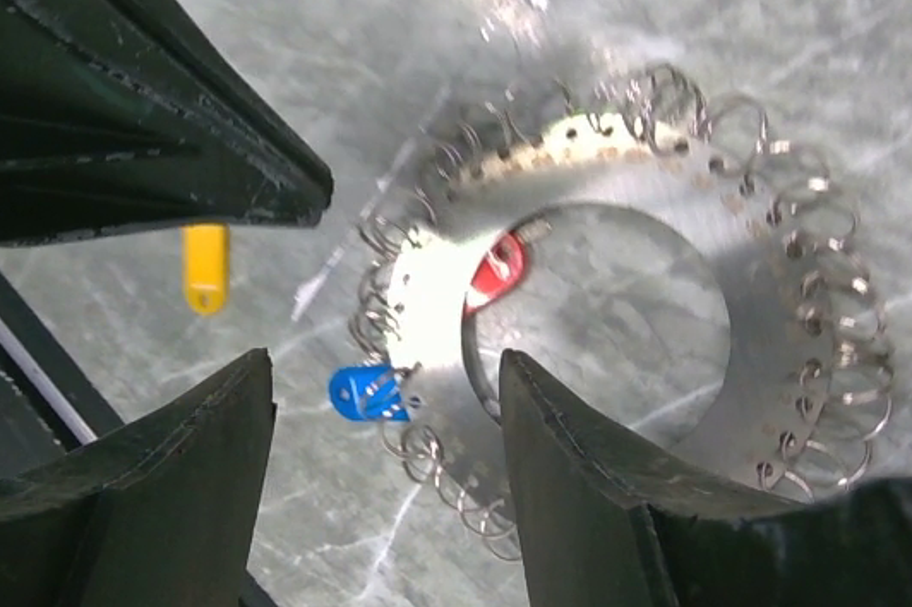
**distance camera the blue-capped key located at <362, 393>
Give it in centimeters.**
25.7 centimeters

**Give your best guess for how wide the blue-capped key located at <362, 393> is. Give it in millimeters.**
21 millimeters

